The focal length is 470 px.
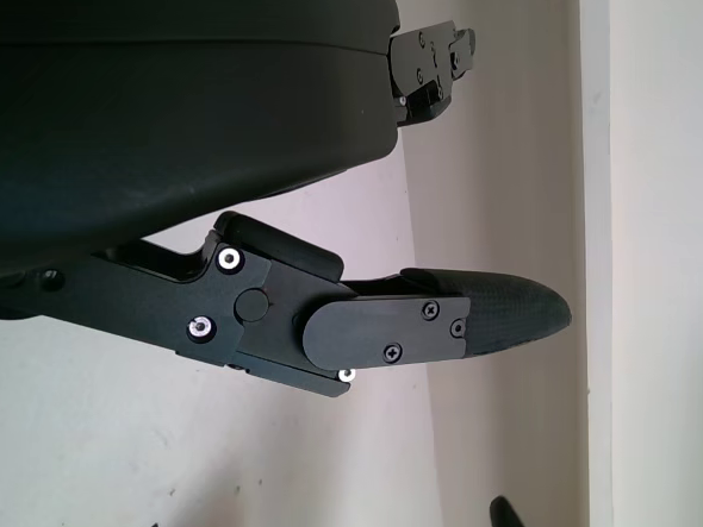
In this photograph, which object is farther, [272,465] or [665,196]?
[665,196]

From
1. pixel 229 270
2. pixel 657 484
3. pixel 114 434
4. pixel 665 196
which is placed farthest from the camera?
pixel 657 484

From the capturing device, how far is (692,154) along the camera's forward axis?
0.427 meters

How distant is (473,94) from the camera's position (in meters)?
0.470

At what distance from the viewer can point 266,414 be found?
0.272 meters

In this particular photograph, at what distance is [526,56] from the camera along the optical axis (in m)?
0.445

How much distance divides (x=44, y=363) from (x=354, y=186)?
27.5cm

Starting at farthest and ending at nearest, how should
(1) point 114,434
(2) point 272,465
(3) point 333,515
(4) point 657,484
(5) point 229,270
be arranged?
1. (4) point 657,484
2. (3) point 333,515
3. (2) point 272,465
4. (1) point 114,434
5. (5) point 229,270

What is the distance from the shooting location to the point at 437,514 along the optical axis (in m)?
0.604

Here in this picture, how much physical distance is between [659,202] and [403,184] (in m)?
0.251

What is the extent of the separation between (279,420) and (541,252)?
1.121ft

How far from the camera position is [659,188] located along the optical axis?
442 millimetres

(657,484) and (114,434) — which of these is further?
(657,484)

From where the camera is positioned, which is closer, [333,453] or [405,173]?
[333,453]

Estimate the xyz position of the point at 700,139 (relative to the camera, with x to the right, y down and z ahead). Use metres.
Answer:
(0.322, -0.114, 0.422)

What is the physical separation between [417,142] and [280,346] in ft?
1.465

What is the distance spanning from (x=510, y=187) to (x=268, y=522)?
1.247 ft

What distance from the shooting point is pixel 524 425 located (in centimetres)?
56.1

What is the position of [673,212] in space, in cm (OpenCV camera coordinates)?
(31.3, -5.0, 44.5)

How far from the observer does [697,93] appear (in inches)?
16.23

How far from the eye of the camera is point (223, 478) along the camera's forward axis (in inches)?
9.32

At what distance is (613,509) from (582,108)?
17.92 inches

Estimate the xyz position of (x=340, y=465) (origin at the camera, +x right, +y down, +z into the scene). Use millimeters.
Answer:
(-8, 154, 357)
